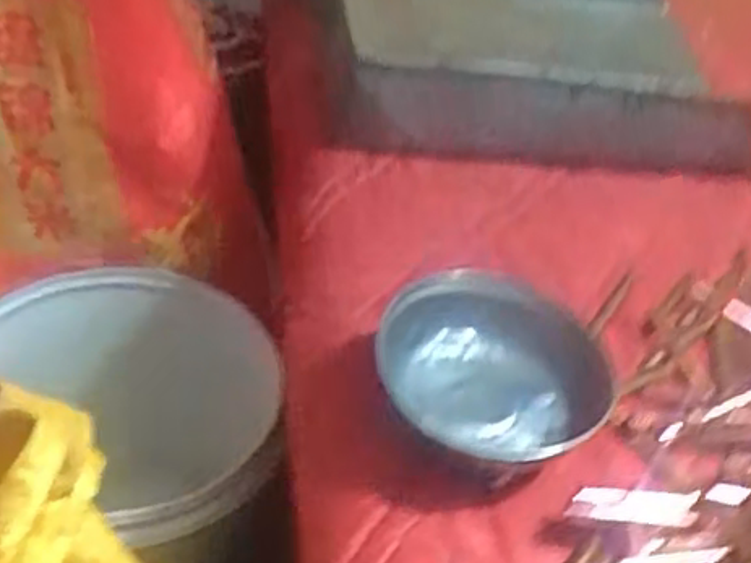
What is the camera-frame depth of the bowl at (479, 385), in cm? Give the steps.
Edges: (375, 374), (614, 374)
Actual size across the line of sight ~ 14.5 cm
Apparent size = 614 - 375 = 239 px
Focal length ~ 960 px
Distance from the camera = focal length * actual size / apparent size = 960 * 14.5 / 239 = 58.2 cm
